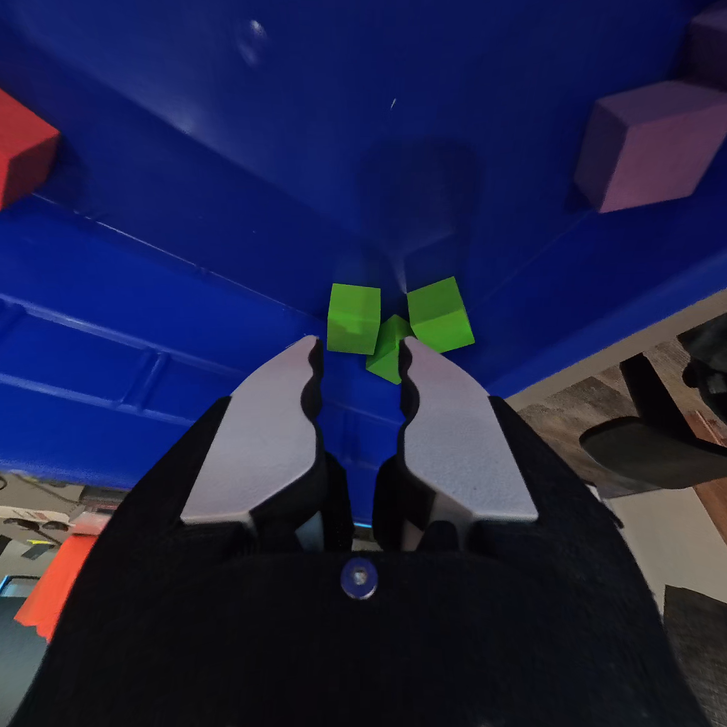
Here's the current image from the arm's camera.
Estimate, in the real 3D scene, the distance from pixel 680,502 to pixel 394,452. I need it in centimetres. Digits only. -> 392.8
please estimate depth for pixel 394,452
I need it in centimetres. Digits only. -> 16.8
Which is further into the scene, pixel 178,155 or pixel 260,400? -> pixel 178,155
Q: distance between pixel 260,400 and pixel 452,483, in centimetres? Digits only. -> 5.7
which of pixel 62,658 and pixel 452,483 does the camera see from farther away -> pixel 452,483
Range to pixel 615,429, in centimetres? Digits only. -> 32.9
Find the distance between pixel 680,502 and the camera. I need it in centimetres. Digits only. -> 272.9
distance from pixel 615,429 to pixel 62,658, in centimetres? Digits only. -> 42.0
